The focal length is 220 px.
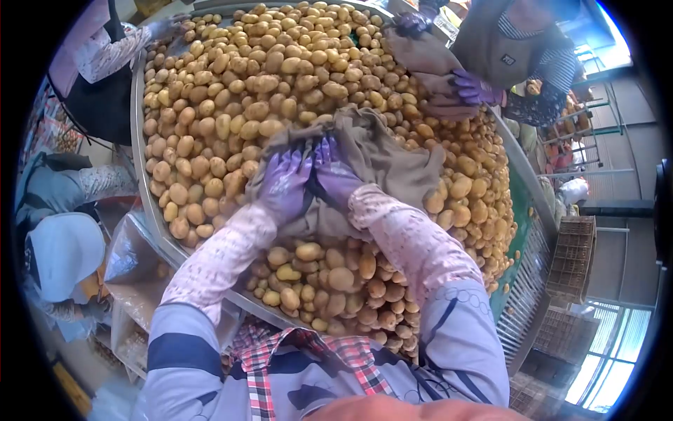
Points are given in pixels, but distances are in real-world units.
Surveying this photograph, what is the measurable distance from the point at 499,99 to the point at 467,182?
1.119ft

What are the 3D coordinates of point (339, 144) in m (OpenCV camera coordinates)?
(-0.007, -0.145, 0.430)

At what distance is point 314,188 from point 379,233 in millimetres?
159

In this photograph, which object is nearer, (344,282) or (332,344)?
(332,344)

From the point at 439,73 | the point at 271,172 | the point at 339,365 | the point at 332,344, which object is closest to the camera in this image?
the point at 339,365

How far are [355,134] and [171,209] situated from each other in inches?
16.70

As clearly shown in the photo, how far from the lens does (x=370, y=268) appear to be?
42.6 cm

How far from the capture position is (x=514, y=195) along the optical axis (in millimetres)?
783

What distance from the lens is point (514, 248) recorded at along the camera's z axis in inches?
30.19

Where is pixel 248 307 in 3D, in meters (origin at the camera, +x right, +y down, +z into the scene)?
(-0.195, 0.191, 0.383)

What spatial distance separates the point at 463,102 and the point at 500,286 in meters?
0.77

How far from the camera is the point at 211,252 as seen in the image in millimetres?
266

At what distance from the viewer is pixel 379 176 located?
1.395 ft

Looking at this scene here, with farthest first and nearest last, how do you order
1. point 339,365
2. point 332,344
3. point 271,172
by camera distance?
1. point 271,172
2. point 332,344
3. point 339,365

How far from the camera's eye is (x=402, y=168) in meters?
0.41

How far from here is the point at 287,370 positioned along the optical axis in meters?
0.20

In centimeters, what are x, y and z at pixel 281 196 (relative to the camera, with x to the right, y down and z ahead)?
(-10.9, -3.2, 37.2)

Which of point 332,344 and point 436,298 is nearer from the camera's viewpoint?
point 436,298

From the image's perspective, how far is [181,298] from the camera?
0.650ft

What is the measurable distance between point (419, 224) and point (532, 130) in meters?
2.57

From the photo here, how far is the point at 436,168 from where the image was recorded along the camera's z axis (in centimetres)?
40.1

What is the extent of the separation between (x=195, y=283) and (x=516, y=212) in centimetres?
116.6
